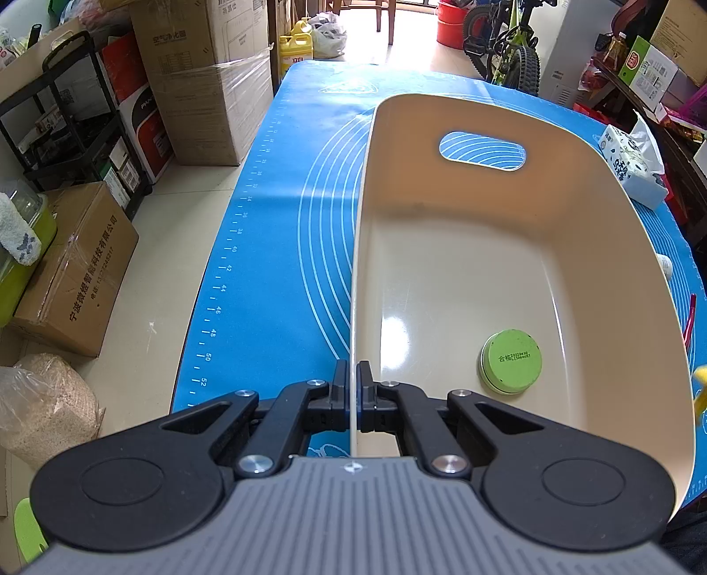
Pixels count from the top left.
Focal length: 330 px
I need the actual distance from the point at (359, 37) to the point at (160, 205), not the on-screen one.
166.0 cm
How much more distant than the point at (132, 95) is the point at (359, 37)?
98.4 cm
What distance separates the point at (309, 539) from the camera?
3.8 cm
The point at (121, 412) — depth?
59.3 cm
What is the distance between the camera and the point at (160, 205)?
88.5 cm
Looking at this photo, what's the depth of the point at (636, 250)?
17.5 cm
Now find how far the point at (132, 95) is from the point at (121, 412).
85.3 cm
